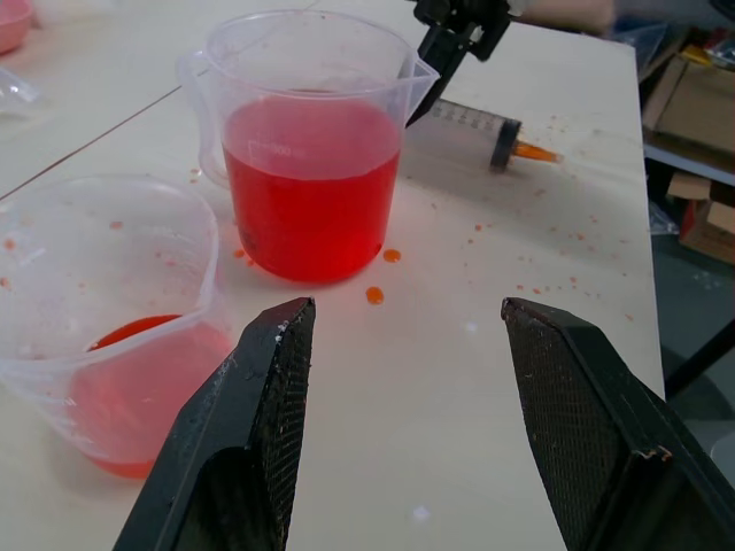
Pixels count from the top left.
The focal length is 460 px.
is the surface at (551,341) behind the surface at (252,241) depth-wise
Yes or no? no
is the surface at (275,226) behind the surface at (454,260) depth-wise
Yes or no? no
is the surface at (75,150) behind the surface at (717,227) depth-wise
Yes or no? no
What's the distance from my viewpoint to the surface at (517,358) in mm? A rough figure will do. 97 millimetres
